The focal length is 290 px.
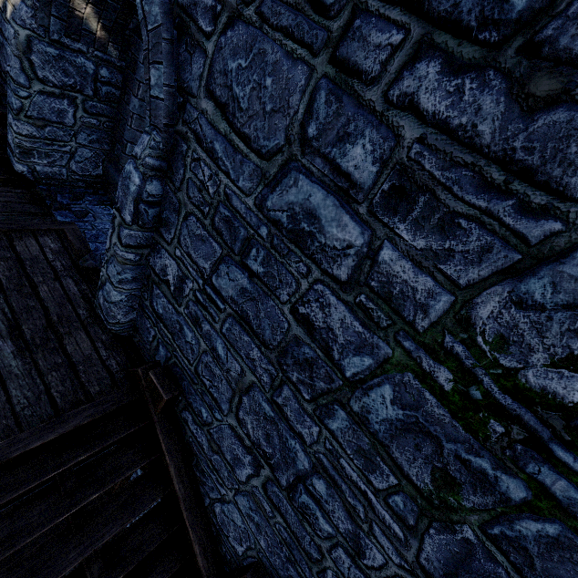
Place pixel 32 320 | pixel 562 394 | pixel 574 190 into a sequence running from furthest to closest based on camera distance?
pixel 32 320, pixel 562 394, pixel 574 190

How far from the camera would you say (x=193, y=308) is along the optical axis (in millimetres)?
2833

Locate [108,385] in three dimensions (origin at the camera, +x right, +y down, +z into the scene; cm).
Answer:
(-204, 109, 331)

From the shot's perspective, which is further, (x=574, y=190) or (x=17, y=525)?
(x=17, y=525)

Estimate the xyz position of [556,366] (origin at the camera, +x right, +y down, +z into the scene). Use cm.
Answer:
(116, 34, 126)

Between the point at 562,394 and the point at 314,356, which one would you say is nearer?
the point at 562,394

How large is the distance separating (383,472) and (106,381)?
3.05m

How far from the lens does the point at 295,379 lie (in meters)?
2.20

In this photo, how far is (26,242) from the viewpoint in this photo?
403cm

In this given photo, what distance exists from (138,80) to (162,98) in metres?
2.69

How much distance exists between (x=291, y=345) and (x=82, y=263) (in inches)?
142

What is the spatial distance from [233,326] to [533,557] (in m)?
2.24

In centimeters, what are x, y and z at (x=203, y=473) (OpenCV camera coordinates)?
(-97, 211, 333)

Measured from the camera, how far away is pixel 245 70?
6.38ft

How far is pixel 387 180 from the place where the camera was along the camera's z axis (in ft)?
5.03

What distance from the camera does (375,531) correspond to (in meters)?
2.02

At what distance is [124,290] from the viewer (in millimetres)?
3268

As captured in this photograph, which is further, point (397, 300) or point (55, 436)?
point (55, 436)

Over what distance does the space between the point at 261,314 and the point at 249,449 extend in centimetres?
138

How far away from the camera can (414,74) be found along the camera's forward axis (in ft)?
4.51

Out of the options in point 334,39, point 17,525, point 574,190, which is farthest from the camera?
point 17,525

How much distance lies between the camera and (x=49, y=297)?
366cm

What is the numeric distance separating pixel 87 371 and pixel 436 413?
3.52 meters
